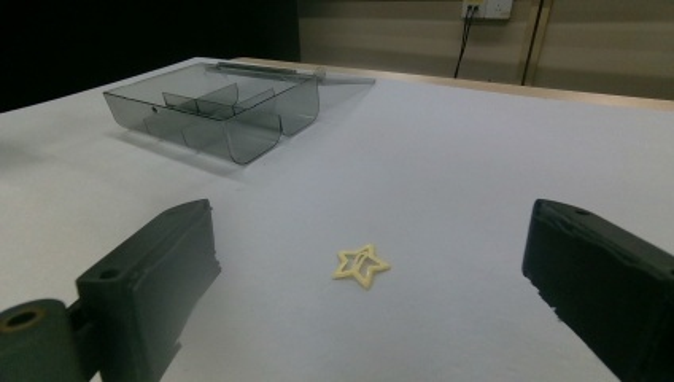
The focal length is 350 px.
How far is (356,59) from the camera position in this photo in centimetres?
166.5

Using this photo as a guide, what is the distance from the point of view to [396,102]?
0.378 meters

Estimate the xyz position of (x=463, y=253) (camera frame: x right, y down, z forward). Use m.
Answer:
(0.067, 0.034, 0.183)

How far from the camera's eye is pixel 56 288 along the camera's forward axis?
0.187 m

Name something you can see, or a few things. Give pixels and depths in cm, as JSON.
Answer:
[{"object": "little star-shaped cut-out", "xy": [361, 265], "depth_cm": 18.3}]

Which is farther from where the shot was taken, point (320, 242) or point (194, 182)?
point (194, 182)

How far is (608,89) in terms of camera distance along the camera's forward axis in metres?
1.142

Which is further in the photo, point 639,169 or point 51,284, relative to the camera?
point 639,169

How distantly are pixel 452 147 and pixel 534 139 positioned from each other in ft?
0.223

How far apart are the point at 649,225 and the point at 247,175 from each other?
25.8 cm

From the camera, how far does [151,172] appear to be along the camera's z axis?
28.8cm

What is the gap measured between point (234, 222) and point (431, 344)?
14.0 centimetres

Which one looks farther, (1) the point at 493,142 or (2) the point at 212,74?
(2) the point at 212,74

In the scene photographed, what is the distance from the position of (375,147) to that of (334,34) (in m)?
1.555

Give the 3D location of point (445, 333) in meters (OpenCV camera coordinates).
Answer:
(0.046, 0.061, 0.146)

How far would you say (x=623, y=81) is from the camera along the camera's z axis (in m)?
1.107

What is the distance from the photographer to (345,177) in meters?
0.257

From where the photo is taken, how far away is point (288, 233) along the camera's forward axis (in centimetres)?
20.9
